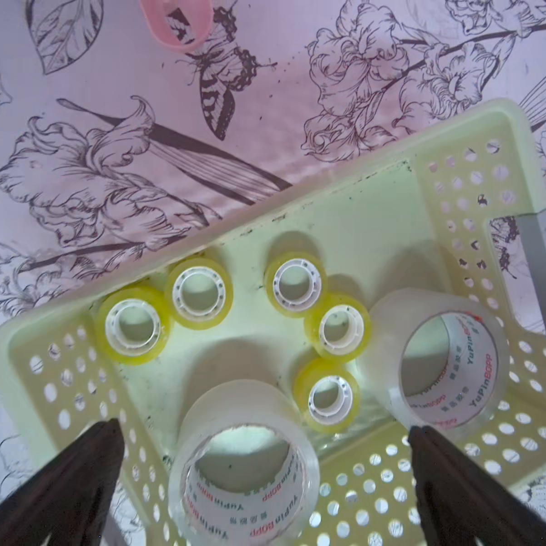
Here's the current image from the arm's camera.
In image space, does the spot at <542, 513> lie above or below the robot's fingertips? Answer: below
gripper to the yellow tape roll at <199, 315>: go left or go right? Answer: left
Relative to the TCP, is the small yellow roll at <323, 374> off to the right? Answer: yes
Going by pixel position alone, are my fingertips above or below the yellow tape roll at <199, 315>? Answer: below
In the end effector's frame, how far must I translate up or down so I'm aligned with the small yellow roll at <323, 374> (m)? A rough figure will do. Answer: 0.08 down
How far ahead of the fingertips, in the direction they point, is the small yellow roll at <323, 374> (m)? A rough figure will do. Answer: 0.11
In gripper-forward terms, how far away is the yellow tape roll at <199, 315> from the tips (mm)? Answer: 112
